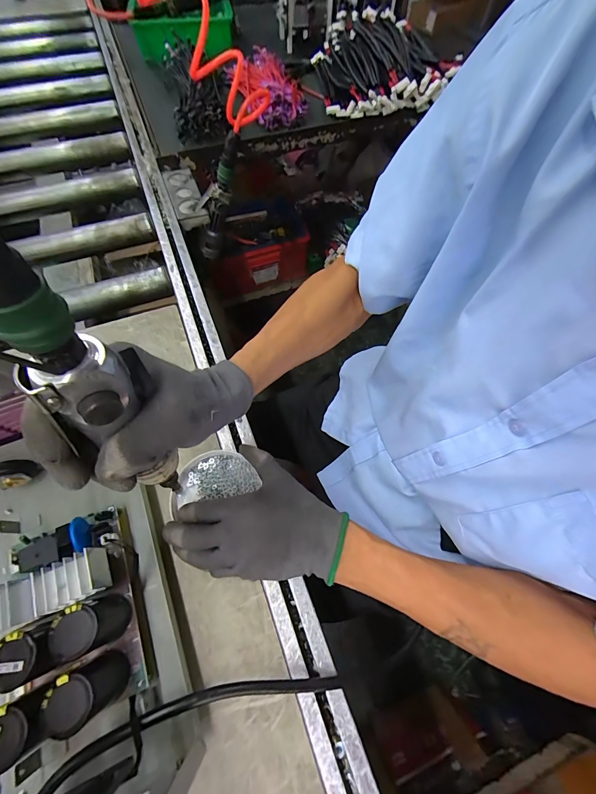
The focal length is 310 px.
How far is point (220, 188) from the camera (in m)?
0.553
